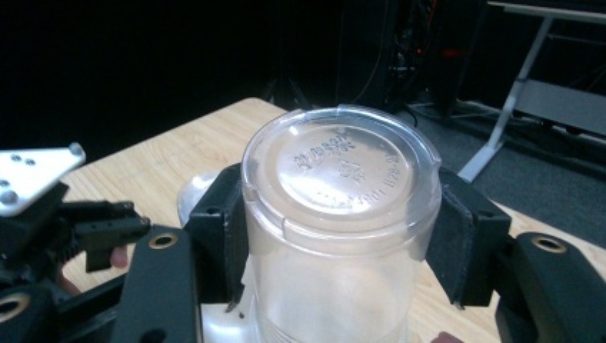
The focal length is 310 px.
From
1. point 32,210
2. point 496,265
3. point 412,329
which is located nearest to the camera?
point 496,265

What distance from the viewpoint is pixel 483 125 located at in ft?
5.979

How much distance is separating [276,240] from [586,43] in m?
1.832

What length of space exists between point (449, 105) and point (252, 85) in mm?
1014

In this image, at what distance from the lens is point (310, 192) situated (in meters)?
0.075

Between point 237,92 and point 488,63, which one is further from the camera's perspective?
point 488,63

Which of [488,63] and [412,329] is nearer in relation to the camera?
[412,329]

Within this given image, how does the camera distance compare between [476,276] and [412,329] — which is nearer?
[476,276]

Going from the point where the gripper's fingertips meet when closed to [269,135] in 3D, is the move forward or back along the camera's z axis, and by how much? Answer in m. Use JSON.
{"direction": "back", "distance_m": 0.023}

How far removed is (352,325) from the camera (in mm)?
80

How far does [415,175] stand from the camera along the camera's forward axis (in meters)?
0.078

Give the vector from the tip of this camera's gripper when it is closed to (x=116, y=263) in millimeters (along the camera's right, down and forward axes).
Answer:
(-150, 64, 122)

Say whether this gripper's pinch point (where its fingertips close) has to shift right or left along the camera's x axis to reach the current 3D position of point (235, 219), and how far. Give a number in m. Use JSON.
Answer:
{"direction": "left", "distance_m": 0.025}

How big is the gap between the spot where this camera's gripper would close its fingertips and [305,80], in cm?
161.7

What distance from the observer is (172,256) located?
0.062 metres

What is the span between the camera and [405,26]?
70.37 inches

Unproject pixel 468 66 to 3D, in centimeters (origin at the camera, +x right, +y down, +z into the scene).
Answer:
(76.3, -48.3, 142.3)

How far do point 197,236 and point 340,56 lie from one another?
5.116ft

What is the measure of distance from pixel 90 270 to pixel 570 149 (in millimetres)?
2075

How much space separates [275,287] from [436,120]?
198.4 cm

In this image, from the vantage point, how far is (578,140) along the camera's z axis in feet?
5.445

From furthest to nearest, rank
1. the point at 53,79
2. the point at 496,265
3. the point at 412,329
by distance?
the point at 53,79 → the point at 412,329 → the point at 496,265

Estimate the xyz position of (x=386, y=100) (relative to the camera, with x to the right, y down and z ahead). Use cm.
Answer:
(47.7, -39.9, 176.1)

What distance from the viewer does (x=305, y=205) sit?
72mm

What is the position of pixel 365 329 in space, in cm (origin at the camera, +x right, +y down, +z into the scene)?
(1.7, 4.2, 8.2)

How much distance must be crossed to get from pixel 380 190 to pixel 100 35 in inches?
44.95

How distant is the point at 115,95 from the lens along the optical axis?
3.408 feet
